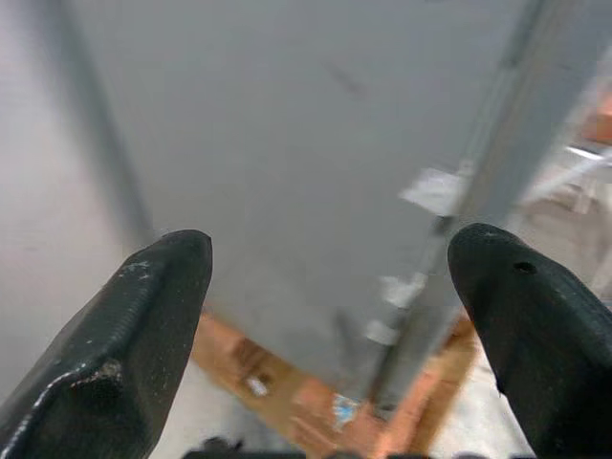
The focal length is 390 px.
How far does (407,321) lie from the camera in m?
0.420

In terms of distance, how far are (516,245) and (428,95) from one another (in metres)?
0.196

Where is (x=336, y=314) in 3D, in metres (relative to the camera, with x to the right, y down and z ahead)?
(0.034, 0.105, 0.487)

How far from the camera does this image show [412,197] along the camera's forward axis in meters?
0.311

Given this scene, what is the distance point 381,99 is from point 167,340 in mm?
245

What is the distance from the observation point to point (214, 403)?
2.741 ft

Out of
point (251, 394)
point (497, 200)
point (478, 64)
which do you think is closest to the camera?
point (478, 64)

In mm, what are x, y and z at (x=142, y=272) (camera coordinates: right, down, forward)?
(-31, 8, 72)

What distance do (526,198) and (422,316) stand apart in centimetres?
17.5

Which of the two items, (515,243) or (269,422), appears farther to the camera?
(269,422)

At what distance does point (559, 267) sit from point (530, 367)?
20 mm

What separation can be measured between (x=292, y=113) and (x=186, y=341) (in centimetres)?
27.5

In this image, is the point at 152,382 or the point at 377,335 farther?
the point at 377,335

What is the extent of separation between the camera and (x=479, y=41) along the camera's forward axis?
22.1cm

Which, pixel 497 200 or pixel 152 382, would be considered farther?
pixel 497 200

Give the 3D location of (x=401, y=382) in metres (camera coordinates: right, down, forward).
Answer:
(0.123, 0.205, 0.520)

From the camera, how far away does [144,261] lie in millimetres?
76

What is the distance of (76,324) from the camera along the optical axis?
6.1cm

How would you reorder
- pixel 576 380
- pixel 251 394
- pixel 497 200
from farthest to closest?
pixel 251 394 > pixel 497 200 > pixel 576 380

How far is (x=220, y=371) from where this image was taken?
0.825 metres

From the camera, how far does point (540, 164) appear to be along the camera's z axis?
250mm

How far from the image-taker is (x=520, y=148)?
0.821 ft
